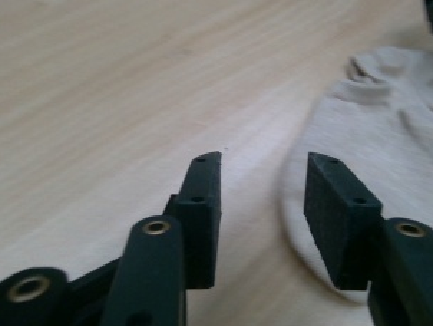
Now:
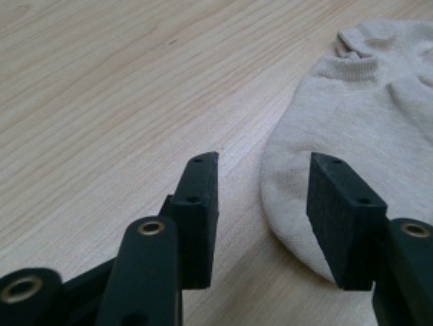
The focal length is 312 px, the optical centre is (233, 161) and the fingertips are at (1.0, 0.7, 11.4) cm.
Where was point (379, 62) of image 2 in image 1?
[390, 88]
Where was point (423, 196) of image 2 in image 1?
out of view
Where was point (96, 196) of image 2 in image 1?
[105, 197]
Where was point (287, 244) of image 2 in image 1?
[298, 254]
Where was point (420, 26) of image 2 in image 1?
[428, 57]
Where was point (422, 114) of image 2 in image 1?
[432, 140]
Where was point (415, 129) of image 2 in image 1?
[425, 155]
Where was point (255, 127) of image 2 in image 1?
[266, 142]
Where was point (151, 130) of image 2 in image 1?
[162, 136]
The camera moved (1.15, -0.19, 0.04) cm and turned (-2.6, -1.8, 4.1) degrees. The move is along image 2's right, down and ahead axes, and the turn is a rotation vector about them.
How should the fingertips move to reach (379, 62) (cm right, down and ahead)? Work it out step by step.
Match in image 1: (390, 88)
Lens distortion: small
Corrected for the turn = (390, 88) rotated by (2.6, 1.8, -4.1) degrees = (398, 60)
Shift in x = 398 − 379 = 19 px
Pixels from centre = 398 − 233 = 165 px
Depth = (focal length × move right − pixels from centre × move ahead) / shift = (312 × 1.15 − 165 × 0.04) / 19 = (358.8 − 6.6) / 19 = 352.2 / 19 = 18.5 cm
Right of the camera = (x − centre x) × depth / focal length = (379 − 233) × 18.5 / 312 = 8.7 cm
Down from the camera = (y − centre y) × depth / focal length = (62 − 161) × 18.5 / 312 = -5.9 cm
From the fingertips = (right, down, depth) − fingertips = (8.7, -5.9, 18.5) − (1.0, 0.7, 11.4) = (7.7, -6.6, 7.1) cm
Between the fingers? no
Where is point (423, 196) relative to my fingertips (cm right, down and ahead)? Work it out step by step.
Match in image 1: out of view, so can't triangulate
Estimated depth ≈ 14.2 cm
Right of the camera = (x − centre x) × depth / focal length = (423 − 233) × 14.2 / 312 = 8.6 cm
Down from the camera = (y − centre y) × depth / focal length = (196 − 161) × 14.2 / 312 = 1.6 cm
From the fingertips = (right, down, depth) − fingertips = (8.6, 1.6, 14.2) − (1.0, 0.7, 11.4) = (7.6, 0.9, 2.8) cm
Between the fingers? no
